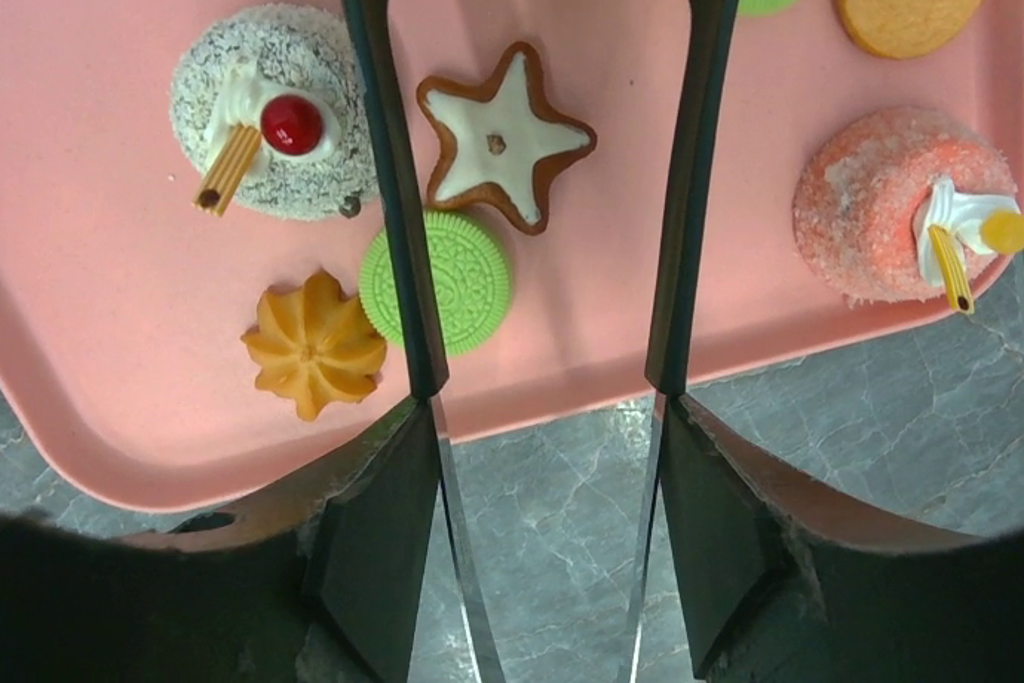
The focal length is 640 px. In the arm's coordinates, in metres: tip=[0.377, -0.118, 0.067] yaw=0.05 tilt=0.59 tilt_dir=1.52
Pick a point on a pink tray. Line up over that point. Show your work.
Pink tray: pixel (80, 357)
Where the gripper would land: (539, 331)
Offset right in the image: about -0.141 m
Offset up in the image: about -0.006 m
Image right, in the arm's axes = (cos(yaw), sin(yaw)) = (cos(0.05), sin(0.05)) = (0.999, 0.050)
Image up, in the arm's axes = (-sin(yaw), cos(yaw)) = (-0.050, 0.999)
Move = offset right * image right + offset up * image up = -0.141 * (0.999, 0.050) + (-0.006) * (-0.050, 0.999) = (-0.141, -0.013) m
Target = tip + move = (0.377, -0.118) + (-0.141, -0.013) = (0.236, -0.131) m
Distance to move = sqrt((-0.141)^2 + (-0.013)^2) = 0.142 m
Lined up to begin with (within 0.02 m)? 0.142 >= 0.02, so no
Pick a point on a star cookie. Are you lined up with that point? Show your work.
Star cookie: pixel (500, 132)
Where the gripper would land: (539, 331)
Offset right in the image: about -0.011 m
Offset up in the image: about 0.060 m
Image right, in the arm's axes = (cos(yaw), sin(yaw)) = (cos(0.05), sin(0.05)) = (0.999, 0.050)
Image up, in the arm's axes = (-sin(yaw), cos(yaw)) = (-0.050, 0.999)
Move = offset right * image right + offset up * image up = -0.011 * (0.999, 0.050) + 0.060 * (-0.050, 0.999) = (-0.014, 0.059) m
Target = tip + move = (0.377, -0.118) + (-0.014, 0.059) = (0.363, -0.059) m
Distance to move = sqrt((-0.014)^2 + 0.059^2) = 0.061 m
Lined up (within 0.02 m)? 0.061 >= 0.02, so no
